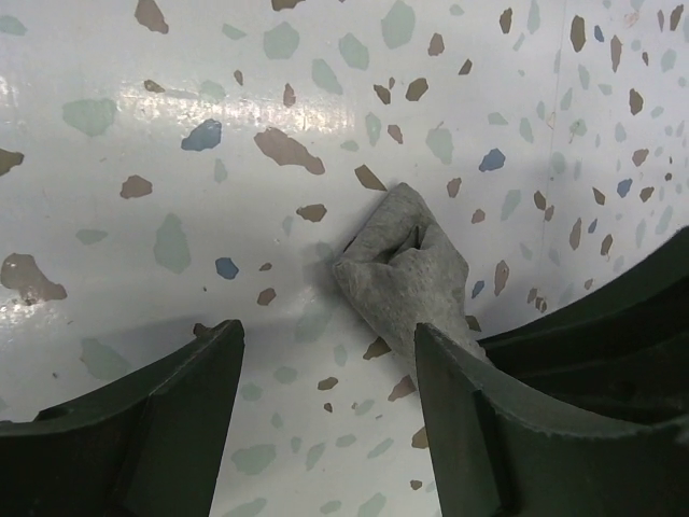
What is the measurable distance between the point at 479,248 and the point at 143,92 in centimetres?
17.3

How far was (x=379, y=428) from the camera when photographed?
0.710ft

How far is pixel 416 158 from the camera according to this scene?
0.197 metres

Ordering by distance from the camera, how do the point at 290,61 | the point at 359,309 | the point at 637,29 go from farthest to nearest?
the point at 637,29 > the point at 359,309 > the point at 290,61

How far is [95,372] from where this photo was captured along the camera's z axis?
14.5 cm

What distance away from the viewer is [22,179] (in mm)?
126

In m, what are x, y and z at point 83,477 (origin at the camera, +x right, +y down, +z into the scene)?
(-0.038, 0.030, 0.059)

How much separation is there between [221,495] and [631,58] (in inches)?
13.55

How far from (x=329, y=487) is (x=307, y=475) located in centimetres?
1.7

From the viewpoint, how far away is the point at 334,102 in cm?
17.2

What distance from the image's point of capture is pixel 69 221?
0.438ft

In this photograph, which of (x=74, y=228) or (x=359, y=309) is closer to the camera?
(x=74, y=228)

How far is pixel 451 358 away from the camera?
10.7 centimetres

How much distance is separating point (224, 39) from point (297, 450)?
173 mm

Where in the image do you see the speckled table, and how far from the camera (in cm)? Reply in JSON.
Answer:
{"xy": [162, 163], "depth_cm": 14.4}

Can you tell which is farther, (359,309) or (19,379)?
(359,309)

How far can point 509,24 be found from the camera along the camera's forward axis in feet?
0.695

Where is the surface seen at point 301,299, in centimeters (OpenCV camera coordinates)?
(-2.1, 1.6, 18.1)
